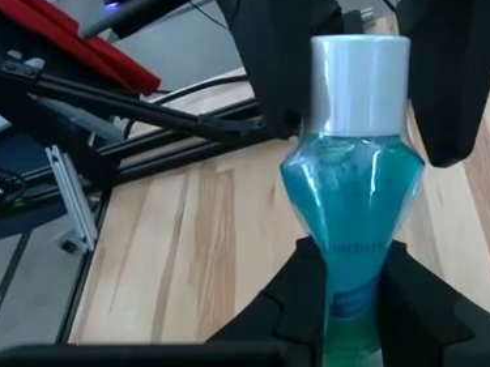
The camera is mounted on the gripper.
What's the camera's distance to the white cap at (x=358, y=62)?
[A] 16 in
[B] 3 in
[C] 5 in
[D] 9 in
B
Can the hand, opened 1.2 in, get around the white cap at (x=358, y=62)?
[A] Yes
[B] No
A
